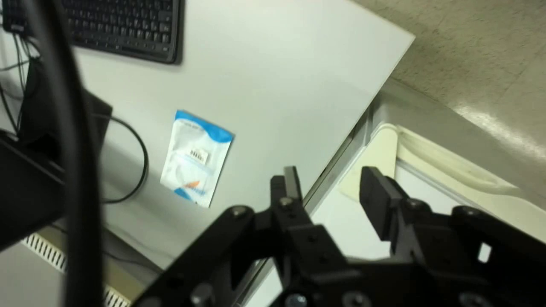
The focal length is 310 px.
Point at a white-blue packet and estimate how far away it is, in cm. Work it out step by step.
Pixel: (196, 157)
Opposite edges: (167, 149), (222, 168)
Apparent size = sqrt((222 - 167)**2 + (168 - 149)**2) = 58 px
Physical size ~ 10.8 cm
Distance from the camera = focal length * physical size / apparent size = 310 * 10.8 / 58 = 57.7 cm
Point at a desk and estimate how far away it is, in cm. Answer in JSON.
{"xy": [264, 85], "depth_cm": 46.3}
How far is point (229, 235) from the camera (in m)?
0.104
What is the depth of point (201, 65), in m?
0.488
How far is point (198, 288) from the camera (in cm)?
8.3
